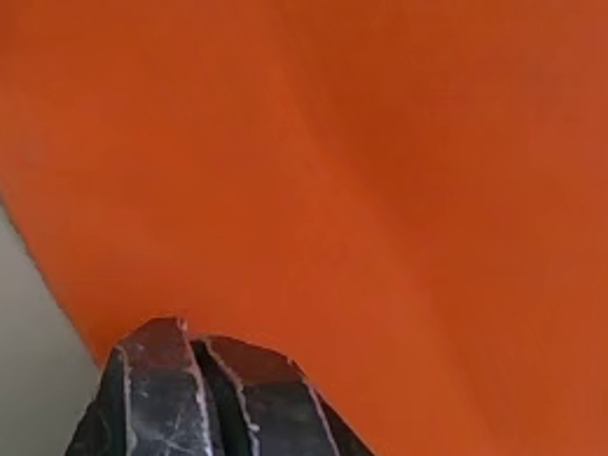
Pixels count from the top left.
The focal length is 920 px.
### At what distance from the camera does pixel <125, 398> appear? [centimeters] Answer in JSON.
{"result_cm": 7}

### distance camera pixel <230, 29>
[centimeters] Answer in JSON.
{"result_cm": 11}

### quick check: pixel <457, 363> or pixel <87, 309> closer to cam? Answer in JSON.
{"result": "pixel <87, 309>"}

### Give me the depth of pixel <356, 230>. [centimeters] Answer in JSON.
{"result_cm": 12}

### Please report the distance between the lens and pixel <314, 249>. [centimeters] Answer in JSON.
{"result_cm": 12}

